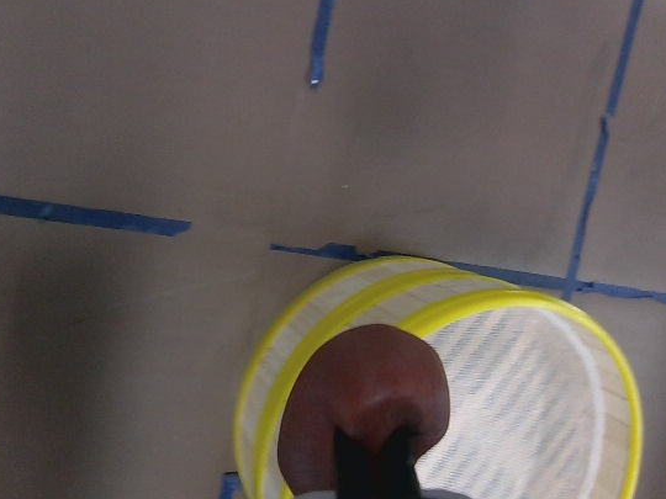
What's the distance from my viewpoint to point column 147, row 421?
35.7cm
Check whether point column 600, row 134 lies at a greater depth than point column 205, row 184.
Yes
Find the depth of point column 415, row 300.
32.4cm
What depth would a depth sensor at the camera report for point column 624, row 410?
36.2cm
